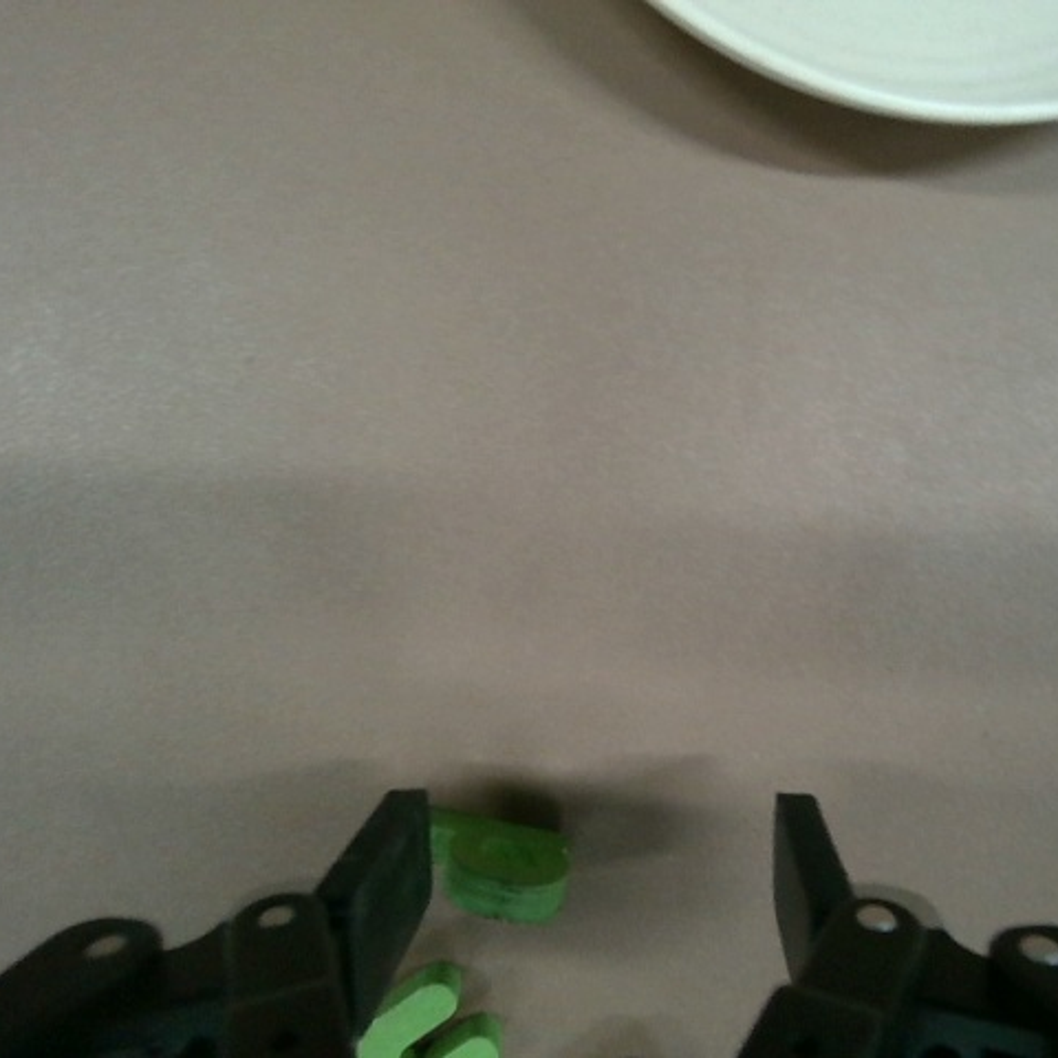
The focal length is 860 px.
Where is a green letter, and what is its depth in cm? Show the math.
Pixel: (497, 862)
Edges: (486, 915), (504, 822)
Apparent size = √((504 − 486)² + (915 − 822)²) = 95 px
True size ≈ 1.9 cm
Depth = focal length × true size ÷ apparent size = 860 × 1.9 ÷ 95 = 17.2 cm
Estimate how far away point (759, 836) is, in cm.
18.3
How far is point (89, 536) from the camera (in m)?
0.163
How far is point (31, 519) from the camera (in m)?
0.162
